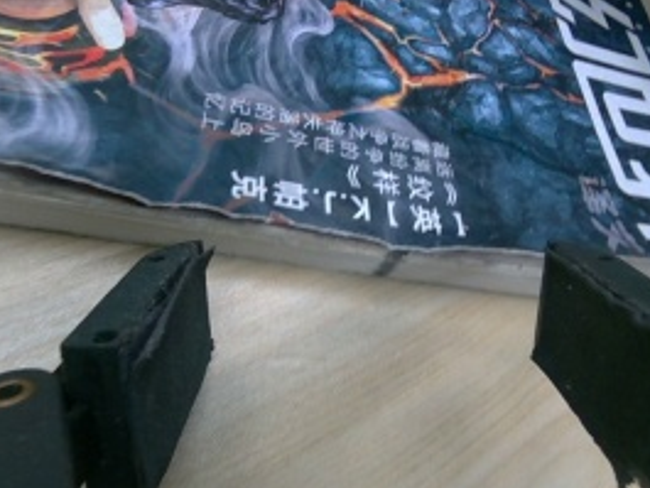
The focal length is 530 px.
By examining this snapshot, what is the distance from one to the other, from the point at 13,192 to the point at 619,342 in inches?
4.41

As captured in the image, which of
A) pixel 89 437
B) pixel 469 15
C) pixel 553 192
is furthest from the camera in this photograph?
pixel 469 15

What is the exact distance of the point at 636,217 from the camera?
0.160 metres

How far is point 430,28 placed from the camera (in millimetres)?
166

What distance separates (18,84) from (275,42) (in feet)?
0.205

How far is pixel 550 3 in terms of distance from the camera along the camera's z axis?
0.200 m

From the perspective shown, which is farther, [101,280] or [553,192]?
[553,192]

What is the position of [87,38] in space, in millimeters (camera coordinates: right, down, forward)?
(-55, -48, 124)

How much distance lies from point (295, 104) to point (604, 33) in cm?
14.6

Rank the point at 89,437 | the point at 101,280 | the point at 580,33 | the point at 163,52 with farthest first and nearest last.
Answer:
the point at 580,33 > the point at 163,52 > the point at 101,280 > the point at 89,437

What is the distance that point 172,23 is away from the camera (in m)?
0.132

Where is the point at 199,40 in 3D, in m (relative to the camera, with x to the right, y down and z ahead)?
(-0.031, -0.051, 0.133)

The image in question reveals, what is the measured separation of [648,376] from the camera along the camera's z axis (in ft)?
0.223

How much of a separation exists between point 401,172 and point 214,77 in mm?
52

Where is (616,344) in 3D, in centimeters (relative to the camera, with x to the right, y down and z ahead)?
(4.1, 1.4, 7.4)

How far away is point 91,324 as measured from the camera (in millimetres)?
66

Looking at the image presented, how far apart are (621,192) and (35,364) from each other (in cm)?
16.3

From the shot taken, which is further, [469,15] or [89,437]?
[469,15]

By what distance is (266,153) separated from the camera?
12.6 cm

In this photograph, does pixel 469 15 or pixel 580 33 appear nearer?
pixel 469 15

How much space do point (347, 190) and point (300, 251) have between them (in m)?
0.019

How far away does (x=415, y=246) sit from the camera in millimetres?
128

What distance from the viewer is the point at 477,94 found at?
0.160m
